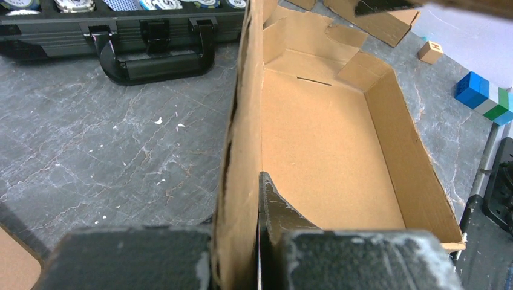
Between saying the cardboard seen at (20, 266) is on the photo's right and saying it is on the photo's left, which is the mistake, the second or the first? -> The first.
To back away from the brown box seen at (430, 52), should the gripper move toward the right or left side of the image? -> Left.
